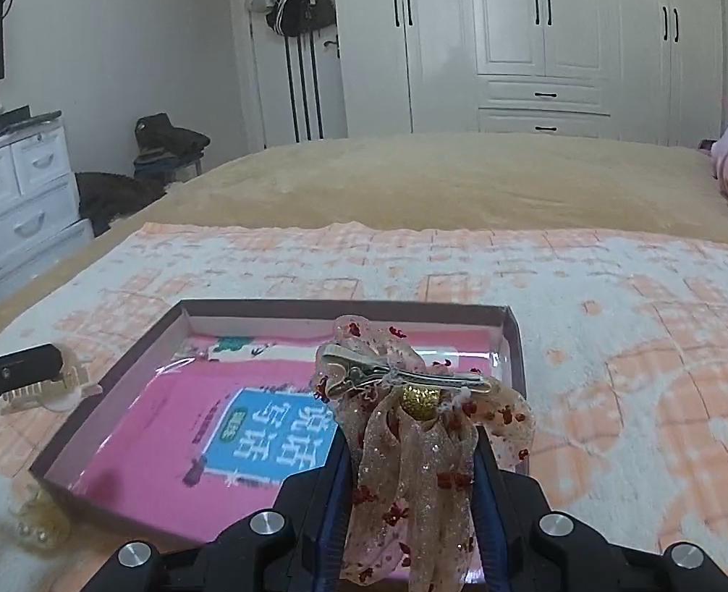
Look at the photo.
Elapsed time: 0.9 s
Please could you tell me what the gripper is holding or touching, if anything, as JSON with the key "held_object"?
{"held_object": "sheer bow with red specks and a metal clip"}
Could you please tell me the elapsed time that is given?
The elapsed time is 0.9 seconds.
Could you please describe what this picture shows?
A black two-fingered gripper holds a sheer, red-speckled bow with a metal clip above a shallow box with a pink item inside, on a bed in a room with white cabinets.
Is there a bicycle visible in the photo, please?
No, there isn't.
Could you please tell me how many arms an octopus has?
Eight arms.
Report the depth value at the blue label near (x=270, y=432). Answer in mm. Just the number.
287
